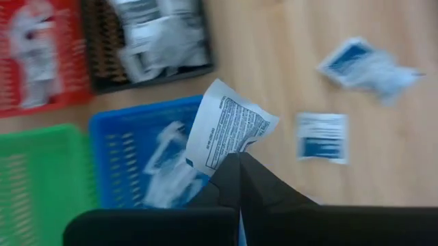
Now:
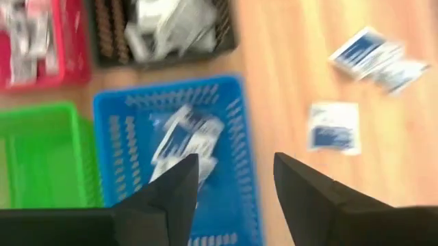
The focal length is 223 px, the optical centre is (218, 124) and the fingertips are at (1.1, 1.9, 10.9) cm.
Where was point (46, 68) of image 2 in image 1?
[54, 91]
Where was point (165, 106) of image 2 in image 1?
[157, 122]
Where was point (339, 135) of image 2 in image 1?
[327, 144]
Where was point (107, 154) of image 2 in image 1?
[105, 168]
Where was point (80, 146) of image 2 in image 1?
[82, 161]
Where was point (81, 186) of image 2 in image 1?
[81, 197]
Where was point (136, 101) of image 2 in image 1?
[130, 120]
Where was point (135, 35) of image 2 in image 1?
[128, 58]
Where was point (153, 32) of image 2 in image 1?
[144, 54]
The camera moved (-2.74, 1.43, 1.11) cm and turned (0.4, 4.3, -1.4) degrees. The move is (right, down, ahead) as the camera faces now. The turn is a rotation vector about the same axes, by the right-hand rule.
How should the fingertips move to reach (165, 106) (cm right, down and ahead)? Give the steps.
Match in image 1: (157, 122)
Lens distortion: small
Without the rotation = (157, 122) rotated by (-0.4, -4.3, 1.4) degrees = (139, 122)
Parallax in x = 139 - 165 = -26 px
Pixels from centre = 139 - 218 = -79 px
Depth = (focal length * move right - pixels from centre * move ahead) / parallax = (223 * (-2.74) - (-79) * 1.11) / (-26) = (-611.02 - (-87.69)) / (-26) = -523.33 / (-26) = 20.1 cm
Right of the camera = (x - centre x) * depth / focal length = (165 - 218) * 20.1 / 223 = -4.8 cm
Down from the camera = (y - centre y) * depth / focal length = (106 - 124) * 20.1 / 223 = -1.6 cm
Offset = (right, down, depth) - fingertips = (-4.8, -1.6, 20.1) - (1.1, 1.9, 10.9) = (-5.9, -3.5, 9.2) cm
Between the fingers? no
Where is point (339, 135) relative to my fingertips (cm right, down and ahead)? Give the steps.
Match in image 1: (327, 144)
Lens distortion: small
Without the rotation = (327, 144) rotated by (-0.4, -4.3, 1.4) degrees = (307, 147)
Parallax in x = 307 - 339 = -32 px
Pixels from centre = 307 - 218 = 89 px
Depth = (focal length * move right - pixels from centre * move ahead) / parallax = (223 * (-2.74) - 89 * 1.11) / (-32) = (-611.02 - 98.79) / (-32) = -709.81 / (-32) = 22.2 cm
Right of the camera = (x - centre x) * depth / focal length = (339 - 218) * 22.2 / 223 = 12.0 cm
Down from the camera = (y - centre y) * depth / focal length = (135 - 124) * 22.2 / 223 = 1.1 cm
Offset = (right, down, depth) - fingertips = (12.0, 1.1, 22.2) - (1.1, 1.9, 10.9) = (10.9, -0.8, 11.3) cm
Between the fingers? no
